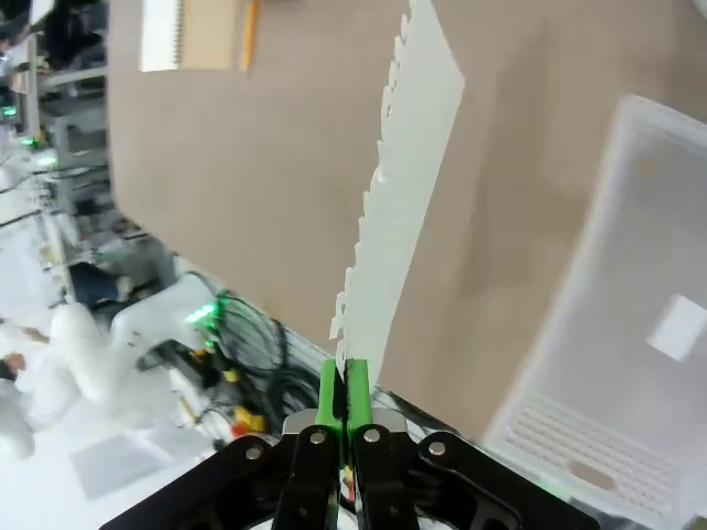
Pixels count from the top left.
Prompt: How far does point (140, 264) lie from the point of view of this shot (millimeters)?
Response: The camera is 3102 mm from point (140, 264).

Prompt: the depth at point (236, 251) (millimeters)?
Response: Close to 571 mm.

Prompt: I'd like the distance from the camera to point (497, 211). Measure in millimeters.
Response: Maybe 313 mm.

